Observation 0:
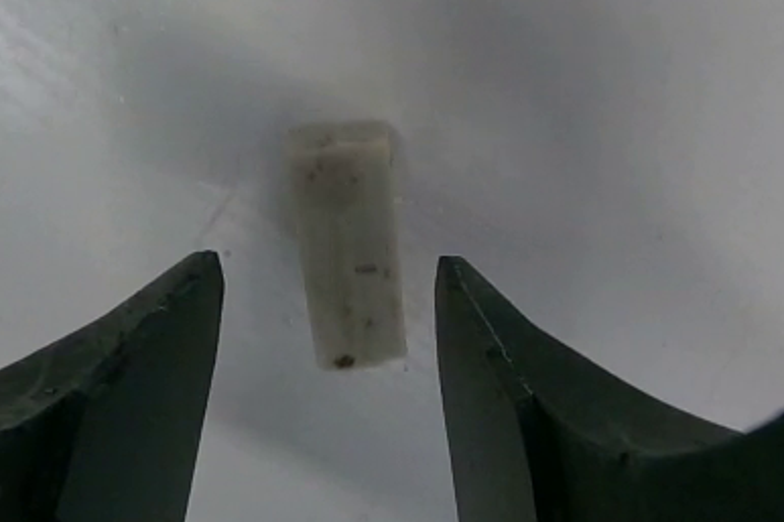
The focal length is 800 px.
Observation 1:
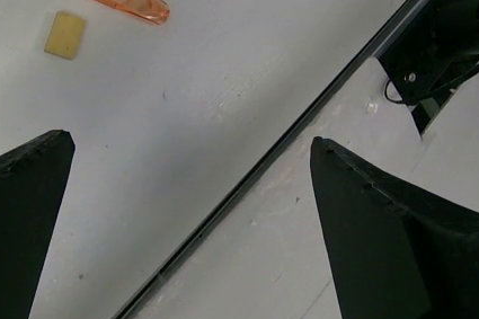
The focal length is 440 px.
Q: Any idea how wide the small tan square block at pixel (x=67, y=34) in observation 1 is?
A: The small tan square block at pixel (x=67, y=34) in observation 1: about 2.3 centimetres.
